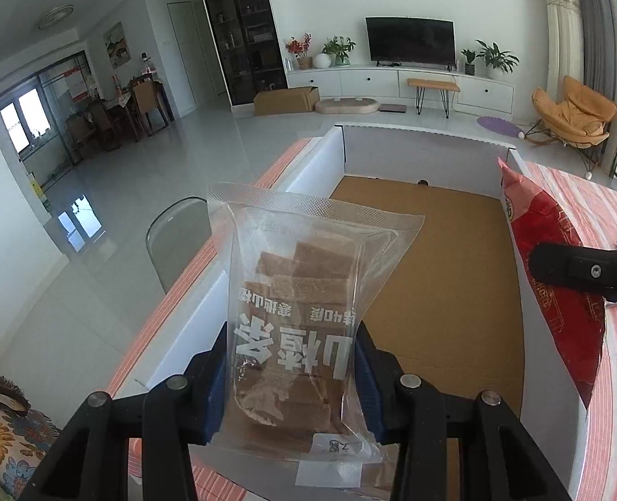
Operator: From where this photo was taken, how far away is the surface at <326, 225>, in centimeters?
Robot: Roughly 12.0 centimeters.
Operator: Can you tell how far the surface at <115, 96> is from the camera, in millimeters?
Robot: Roughly 3371 millimeters.
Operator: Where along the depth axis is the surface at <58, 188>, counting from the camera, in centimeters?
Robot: Roughly 273.0 centimeters.
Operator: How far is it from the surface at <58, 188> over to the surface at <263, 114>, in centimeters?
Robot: Roughly 314.2 centimeters.
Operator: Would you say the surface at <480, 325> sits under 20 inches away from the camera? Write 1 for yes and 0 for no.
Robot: 1
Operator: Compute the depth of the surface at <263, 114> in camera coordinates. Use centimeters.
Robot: Roughly 270.5 centimeters.
